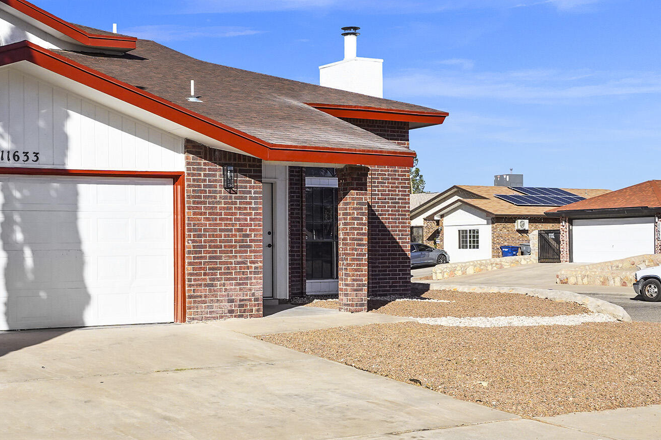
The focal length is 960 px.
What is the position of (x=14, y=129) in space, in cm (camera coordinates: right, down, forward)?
(-469, -134, 1386)

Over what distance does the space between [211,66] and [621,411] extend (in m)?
15.5

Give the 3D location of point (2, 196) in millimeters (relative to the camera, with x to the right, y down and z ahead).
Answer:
(-4861, -352, 13812)

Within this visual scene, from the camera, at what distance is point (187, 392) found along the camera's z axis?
10112 millimetres

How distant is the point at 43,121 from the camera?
14.1m

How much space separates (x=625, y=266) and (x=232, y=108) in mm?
22655

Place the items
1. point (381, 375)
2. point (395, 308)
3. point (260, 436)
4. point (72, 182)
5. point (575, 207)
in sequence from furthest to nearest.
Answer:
1. point (575, 207)
2. point (395, 308)
3. point (72, 182)
4. point (381, 375)
5. point (260, 436)

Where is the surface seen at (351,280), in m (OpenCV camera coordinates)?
(0.35, 1.07, 16.98)

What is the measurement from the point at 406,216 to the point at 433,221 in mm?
36560

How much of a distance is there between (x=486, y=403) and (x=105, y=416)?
3.96m

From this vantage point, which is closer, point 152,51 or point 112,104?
point 112,104

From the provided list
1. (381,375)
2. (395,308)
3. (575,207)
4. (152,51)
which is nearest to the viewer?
(381,375)

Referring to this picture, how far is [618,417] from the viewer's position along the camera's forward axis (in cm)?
981

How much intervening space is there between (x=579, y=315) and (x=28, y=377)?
10.8 meters

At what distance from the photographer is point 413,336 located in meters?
13.9

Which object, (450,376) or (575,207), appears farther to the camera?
(575,207)

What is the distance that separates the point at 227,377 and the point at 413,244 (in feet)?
141

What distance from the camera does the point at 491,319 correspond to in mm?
16190

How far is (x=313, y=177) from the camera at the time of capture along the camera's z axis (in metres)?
19.2

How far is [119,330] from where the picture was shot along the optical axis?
14191 millimetres

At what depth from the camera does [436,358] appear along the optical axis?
12366mm

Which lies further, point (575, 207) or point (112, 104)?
point (575, 207)

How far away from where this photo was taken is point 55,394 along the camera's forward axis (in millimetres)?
9735
